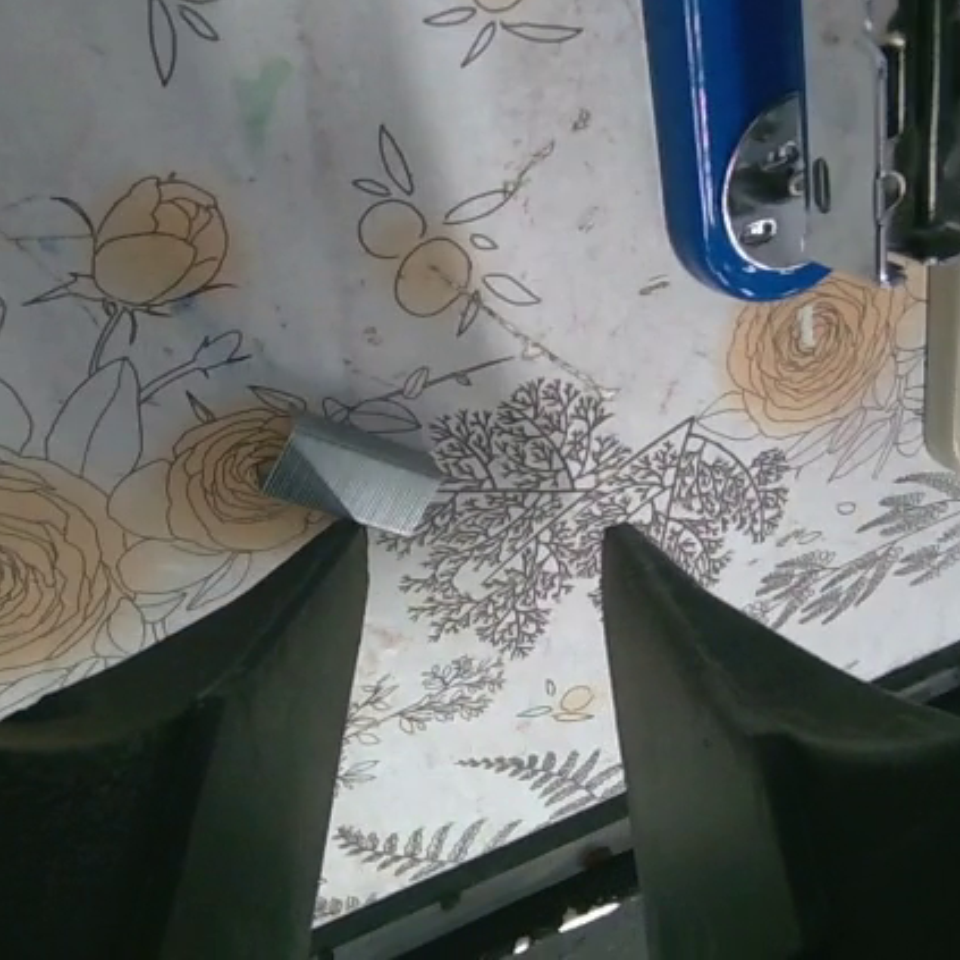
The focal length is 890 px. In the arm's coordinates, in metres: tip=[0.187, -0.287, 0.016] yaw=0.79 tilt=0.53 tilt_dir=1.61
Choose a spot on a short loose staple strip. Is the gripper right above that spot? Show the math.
Short loose staple strip: at (350, 480)
Going straight down, the gripper lands at: (461, 512)
Offset right in the image ≈ -0.020 m
Offset up in the image ≈ 0.013 m
Image right, in the arm's axes = (cos(yaw), sin(yaw)) = (cos(0.79), sin(0.79)) = (0.704, 0.710)
Image up, in the arm's axes = (-sin(yaw), cos(yaw)) = (-0.710, 0.704)
Move = offset right × image right + offset up × image up = -0.020 × (0.704, 0.710) + 0.013 × (-0.710, 0.704) = (-0.023, -0.005) m
Target = tip + move = (0.187, -0.287) + (-0.023, -0.005) = (0.164, -0.292) m
Distance to move = √((-0.023)² + (-0.005)²) = 0.024 m
Lined up (within 0.02 m)? 0.024 ≥ 0.02, so no
